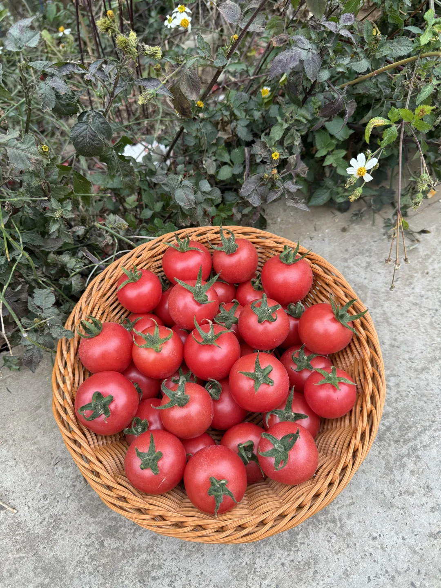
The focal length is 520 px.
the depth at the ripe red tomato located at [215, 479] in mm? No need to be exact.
Around 417 mm.
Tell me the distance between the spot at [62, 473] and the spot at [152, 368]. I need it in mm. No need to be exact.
Around 160 mm.
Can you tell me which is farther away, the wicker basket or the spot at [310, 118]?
The spot at [310, 118].
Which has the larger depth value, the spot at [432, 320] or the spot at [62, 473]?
The spot at [432, 320].
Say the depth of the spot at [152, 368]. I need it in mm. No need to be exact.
Around 485 mm.
